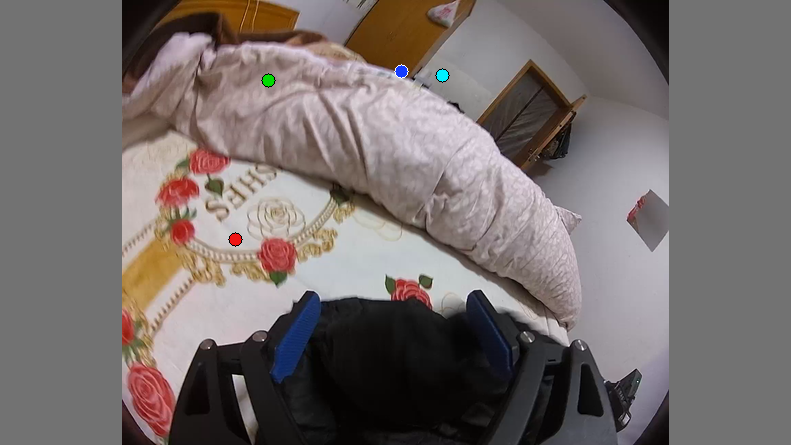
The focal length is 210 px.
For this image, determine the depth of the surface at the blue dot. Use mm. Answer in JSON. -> {"estimate_mm": 1627}
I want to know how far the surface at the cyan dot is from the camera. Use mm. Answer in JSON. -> {"estimate_mm": 1949}
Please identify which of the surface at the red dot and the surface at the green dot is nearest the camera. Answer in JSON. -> {"estimate": "surface at the red dot"}
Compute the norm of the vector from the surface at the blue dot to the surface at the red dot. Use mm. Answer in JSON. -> {"estimate_mm": 2155}
